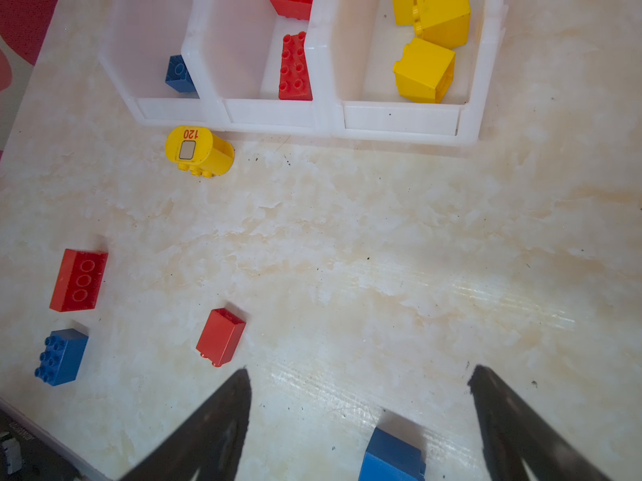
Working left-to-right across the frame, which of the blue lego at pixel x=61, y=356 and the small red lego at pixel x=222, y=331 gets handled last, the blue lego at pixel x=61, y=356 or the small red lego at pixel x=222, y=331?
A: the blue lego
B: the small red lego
B: the small red lego
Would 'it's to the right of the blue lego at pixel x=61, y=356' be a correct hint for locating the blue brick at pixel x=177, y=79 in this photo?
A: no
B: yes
B: yes
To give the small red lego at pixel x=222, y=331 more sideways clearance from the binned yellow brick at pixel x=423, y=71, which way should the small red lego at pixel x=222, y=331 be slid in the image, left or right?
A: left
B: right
A: left
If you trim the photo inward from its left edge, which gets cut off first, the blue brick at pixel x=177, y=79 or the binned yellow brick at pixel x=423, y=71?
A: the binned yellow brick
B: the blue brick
B: the blue brick
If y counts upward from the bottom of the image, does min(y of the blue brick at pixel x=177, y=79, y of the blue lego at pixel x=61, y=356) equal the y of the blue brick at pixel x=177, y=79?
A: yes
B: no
B: no
